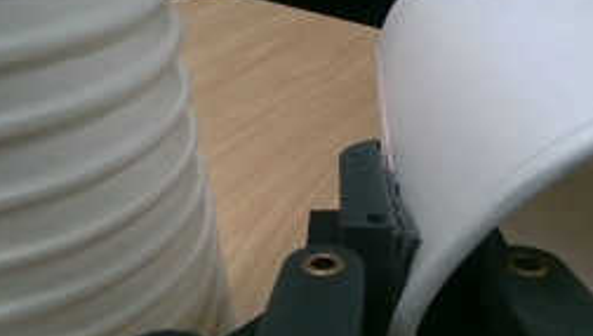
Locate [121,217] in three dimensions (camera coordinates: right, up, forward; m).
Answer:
(-0.038, -0.011, 0.116)

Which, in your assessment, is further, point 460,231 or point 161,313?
point 161,313

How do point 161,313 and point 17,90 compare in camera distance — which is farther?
point 161,313

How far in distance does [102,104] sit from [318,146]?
0.832ft

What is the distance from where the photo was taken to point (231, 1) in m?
0.595

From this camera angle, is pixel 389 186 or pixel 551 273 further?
pixel 389 186

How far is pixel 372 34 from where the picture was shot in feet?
1.675

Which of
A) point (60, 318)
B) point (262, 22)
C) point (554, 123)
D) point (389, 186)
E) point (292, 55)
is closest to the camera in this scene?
point (554, 123)

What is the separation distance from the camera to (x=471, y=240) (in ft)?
0.230

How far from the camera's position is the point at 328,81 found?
43.1cm

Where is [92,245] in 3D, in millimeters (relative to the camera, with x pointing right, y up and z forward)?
(-44, -17, 116)

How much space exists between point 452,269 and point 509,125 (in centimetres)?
2.3

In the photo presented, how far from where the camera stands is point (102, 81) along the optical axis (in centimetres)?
10.6

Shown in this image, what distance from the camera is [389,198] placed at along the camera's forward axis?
0.288ft

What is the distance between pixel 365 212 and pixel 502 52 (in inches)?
1.51

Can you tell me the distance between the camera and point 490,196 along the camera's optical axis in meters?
0.068

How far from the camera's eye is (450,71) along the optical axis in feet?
0.326

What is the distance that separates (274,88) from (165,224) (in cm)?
30.4

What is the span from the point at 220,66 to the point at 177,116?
0.339 metres

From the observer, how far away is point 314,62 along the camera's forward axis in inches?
18.19

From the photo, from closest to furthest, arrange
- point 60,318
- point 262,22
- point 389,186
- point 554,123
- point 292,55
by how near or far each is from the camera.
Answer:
point 554,123 < point 389,186 < point 60,318 < point 292,55 < point 262,22

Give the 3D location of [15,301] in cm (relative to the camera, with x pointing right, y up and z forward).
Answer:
(-6.0, -2.9, 11.4)
